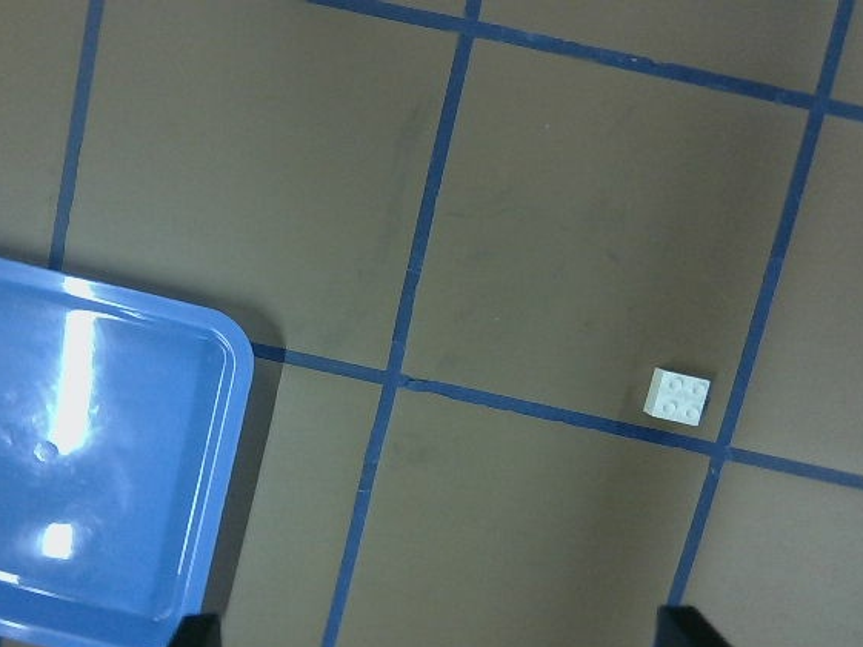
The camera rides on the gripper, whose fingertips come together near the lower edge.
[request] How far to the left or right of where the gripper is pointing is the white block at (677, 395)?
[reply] To line the gripper up with the white block at (677, 395), it needs to move 18.5 centimeters to the right.
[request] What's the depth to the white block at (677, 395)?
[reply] The white block at (677, 395) sits 47.9 centimeters from the camera.
